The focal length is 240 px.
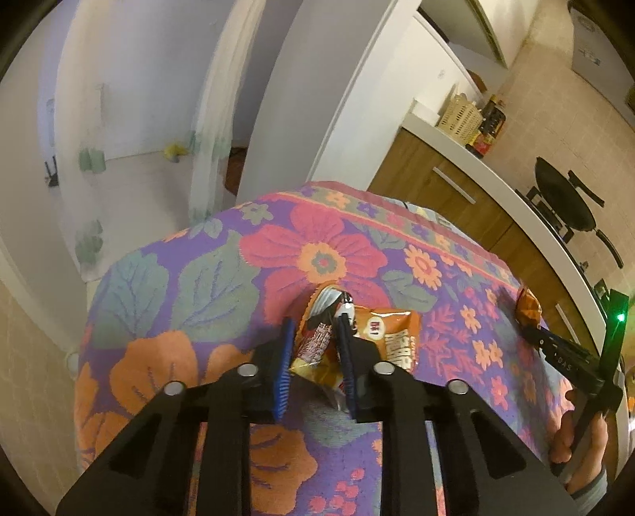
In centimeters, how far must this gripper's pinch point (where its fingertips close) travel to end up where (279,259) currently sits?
6.8

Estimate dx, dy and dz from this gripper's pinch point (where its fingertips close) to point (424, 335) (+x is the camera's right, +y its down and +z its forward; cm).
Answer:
(8.7, 2.4, 4.7)

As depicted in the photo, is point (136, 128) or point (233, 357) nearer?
point (233, 357)

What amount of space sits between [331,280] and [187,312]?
0.345 feet

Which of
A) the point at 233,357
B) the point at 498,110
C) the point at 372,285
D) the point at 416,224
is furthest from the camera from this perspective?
the point at 498,110

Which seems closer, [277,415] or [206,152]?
[277,415]

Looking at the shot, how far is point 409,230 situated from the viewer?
0.915 feet

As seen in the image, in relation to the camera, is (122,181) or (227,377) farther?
(122,181)

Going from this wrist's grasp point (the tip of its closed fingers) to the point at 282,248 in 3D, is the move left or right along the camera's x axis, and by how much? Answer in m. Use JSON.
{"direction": "left", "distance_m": 0.027}

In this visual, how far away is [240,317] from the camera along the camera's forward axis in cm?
14.0

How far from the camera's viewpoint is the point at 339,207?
10.06 inches

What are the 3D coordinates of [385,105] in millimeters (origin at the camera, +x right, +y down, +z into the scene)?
(164, -380, 485)

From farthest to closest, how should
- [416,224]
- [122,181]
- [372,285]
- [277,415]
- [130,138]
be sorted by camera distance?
[130,138], [122,181], [416,224], [372,285], [277,415]

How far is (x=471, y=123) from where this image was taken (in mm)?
592

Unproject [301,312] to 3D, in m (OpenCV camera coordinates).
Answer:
(-0.011, 0.032, 0.157)

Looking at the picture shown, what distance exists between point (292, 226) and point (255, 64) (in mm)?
1672

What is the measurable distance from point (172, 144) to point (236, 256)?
5.929 feet

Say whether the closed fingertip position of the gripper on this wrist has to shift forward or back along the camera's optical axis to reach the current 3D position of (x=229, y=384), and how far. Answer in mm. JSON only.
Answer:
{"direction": "back", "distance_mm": 61}

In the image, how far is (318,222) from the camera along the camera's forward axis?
226 mm

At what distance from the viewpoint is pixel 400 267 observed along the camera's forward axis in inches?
8.84

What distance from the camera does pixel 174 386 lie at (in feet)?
0.208

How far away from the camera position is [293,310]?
15.5 centimetres

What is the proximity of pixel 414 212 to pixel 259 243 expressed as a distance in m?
0.237

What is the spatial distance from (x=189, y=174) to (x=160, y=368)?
59.56 inches

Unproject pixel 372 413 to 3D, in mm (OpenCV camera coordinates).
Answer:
(18, 48, 66)

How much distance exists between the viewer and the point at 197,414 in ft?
0.199

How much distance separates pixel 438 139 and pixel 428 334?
0.548 metres
